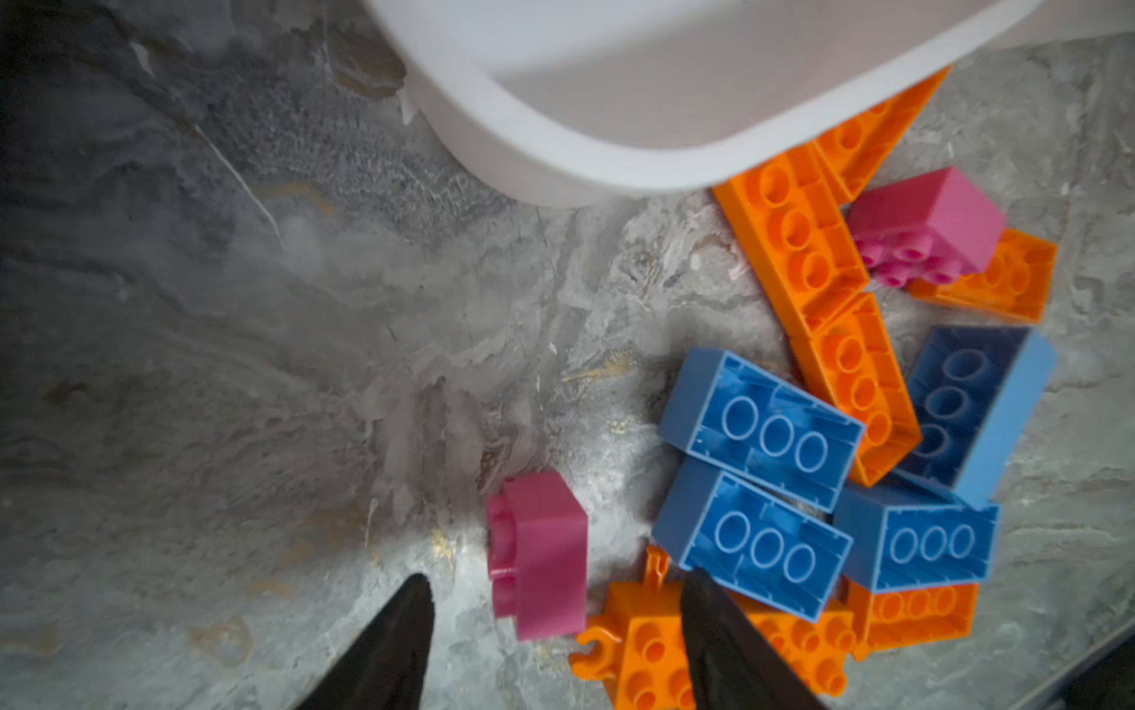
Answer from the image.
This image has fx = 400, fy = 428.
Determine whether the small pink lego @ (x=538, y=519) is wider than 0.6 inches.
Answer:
yep
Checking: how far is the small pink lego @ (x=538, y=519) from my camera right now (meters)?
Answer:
0.105 meters
